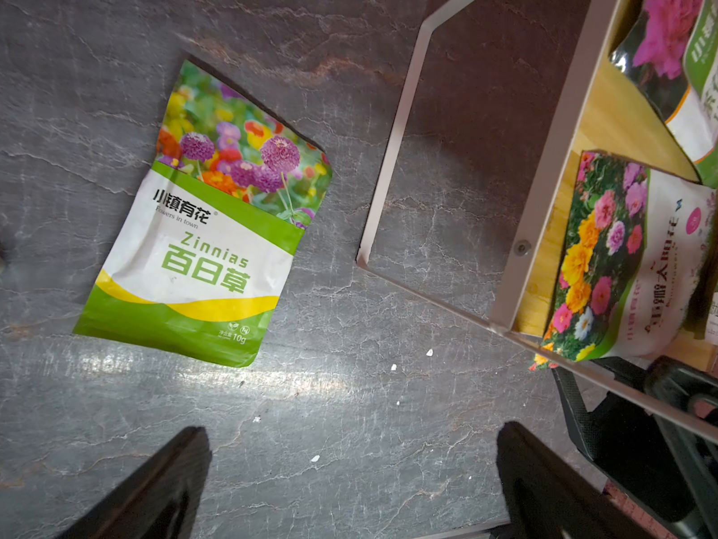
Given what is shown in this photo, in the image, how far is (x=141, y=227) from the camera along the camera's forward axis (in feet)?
0.63

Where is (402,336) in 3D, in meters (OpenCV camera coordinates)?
(0.045, 0.067, 0.323)

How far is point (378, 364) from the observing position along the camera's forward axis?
315mm

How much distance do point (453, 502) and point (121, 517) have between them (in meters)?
0.48

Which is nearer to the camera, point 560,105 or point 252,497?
point 560,105

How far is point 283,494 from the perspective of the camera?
296mm

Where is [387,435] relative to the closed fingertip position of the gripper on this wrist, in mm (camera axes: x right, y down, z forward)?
(33, 124, 246)

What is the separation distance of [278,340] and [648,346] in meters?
0.26

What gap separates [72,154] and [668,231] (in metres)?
0.36

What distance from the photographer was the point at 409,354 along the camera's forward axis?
0.33m

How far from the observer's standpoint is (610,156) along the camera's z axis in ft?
0.48

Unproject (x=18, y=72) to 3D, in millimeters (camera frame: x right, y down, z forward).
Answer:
(-189, -102, 161)

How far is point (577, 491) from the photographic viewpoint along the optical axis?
67 mm

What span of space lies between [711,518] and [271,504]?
0.31 metres

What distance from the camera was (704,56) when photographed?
153 millimetres

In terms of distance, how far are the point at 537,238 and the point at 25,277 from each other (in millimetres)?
289

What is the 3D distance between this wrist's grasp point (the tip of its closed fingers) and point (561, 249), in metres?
0.13

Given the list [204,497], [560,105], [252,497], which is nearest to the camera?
[560,105]

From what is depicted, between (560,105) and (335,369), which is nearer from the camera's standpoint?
(560,105)

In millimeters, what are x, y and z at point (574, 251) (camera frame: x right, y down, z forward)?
(105, -8, 151)

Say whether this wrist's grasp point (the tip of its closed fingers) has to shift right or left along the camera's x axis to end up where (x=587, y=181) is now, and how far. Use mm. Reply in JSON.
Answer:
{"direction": "right", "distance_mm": 110}

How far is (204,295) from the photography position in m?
0.22

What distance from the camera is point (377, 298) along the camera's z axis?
0.30 meters

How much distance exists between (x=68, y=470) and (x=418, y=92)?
38.9 centimetres

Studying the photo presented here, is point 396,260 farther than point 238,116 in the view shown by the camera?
Yes

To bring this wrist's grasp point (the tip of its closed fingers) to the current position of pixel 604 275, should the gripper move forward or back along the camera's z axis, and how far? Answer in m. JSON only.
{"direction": "forward", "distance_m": 0.069}

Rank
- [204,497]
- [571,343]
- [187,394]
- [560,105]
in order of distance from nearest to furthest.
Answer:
[560,105] → [571,343] → [187,394] → [204,497]
